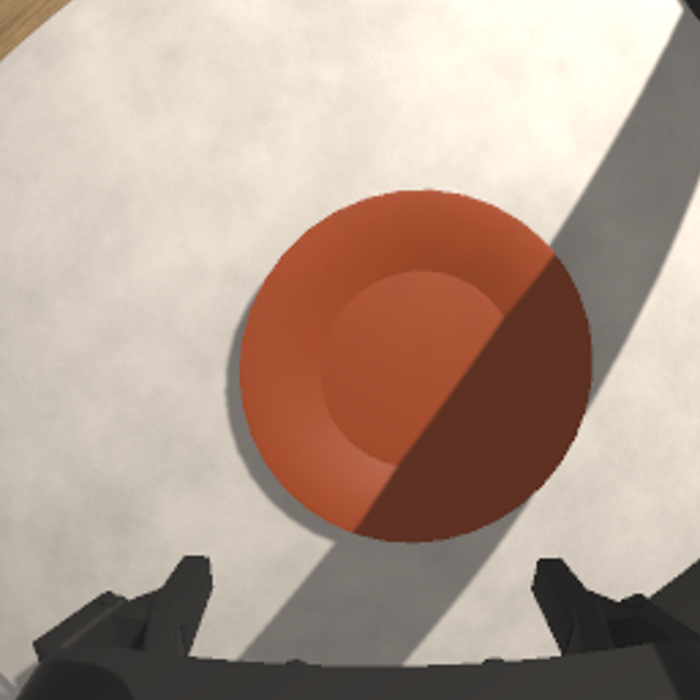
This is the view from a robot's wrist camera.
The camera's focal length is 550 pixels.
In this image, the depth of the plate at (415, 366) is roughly 29 centimeters.
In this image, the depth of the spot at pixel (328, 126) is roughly 27 centimeters.
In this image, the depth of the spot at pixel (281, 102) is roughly 27 centimeters.
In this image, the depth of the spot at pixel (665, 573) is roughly 33 centimeters.
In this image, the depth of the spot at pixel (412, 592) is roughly 32 centimeters.
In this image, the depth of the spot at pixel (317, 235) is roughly 27 centimeters.
